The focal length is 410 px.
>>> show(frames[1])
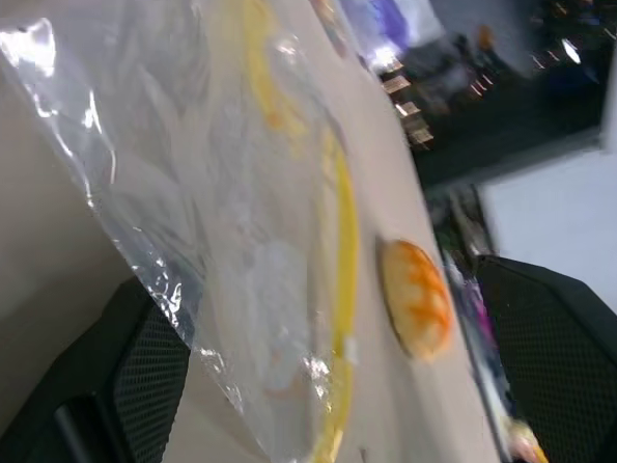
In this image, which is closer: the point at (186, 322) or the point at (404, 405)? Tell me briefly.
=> The closer one is the point at (186, 322).
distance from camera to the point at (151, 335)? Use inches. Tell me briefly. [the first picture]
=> 2.7 inches.
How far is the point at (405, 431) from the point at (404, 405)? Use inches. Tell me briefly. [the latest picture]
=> About 0.8 inches.
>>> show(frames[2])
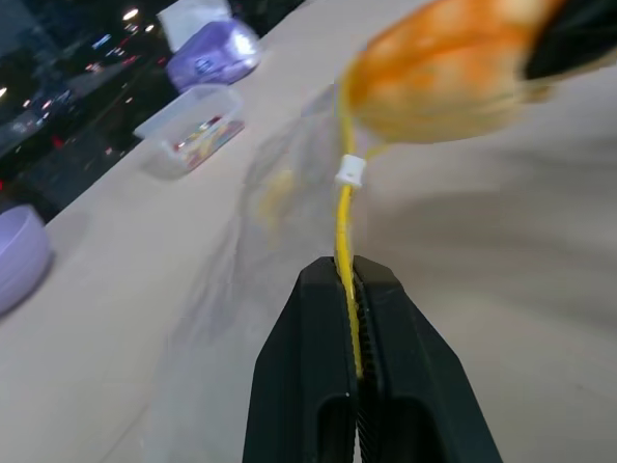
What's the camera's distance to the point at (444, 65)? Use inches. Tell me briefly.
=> 5.1 inches.
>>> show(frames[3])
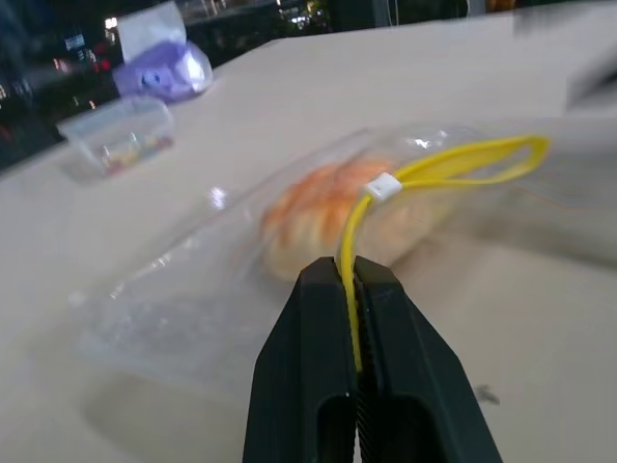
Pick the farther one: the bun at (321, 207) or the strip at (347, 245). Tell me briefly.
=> The bun, it's more distant.
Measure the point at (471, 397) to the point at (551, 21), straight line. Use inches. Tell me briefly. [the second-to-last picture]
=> About 4.6 inches apart.
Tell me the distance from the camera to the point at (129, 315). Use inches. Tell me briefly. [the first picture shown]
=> That's 2.7 inches.
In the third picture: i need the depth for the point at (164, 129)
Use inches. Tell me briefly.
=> Close to 18.0 inches.
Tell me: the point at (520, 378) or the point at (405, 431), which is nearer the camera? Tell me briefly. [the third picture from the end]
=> The point at (520, 378) sits closer.
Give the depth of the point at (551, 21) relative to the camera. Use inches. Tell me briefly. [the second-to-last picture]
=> 4.7 inches, roughly.
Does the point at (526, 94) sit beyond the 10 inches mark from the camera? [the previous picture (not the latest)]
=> No
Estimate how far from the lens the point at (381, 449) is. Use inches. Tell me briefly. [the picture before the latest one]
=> Estimated at 2.5 inches.
